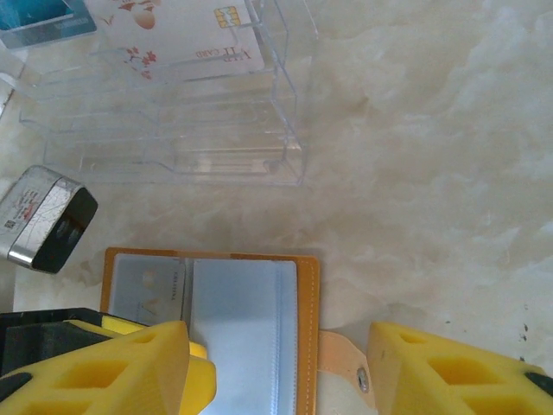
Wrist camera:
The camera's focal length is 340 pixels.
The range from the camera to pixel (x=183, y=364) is 90mm.
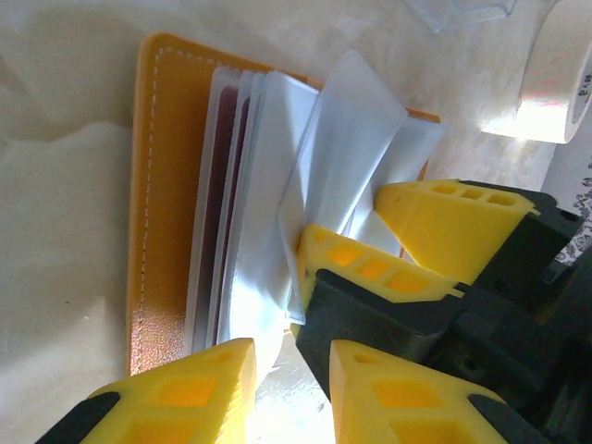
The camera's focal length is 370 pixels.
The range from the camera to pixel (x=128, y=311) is 98mm.
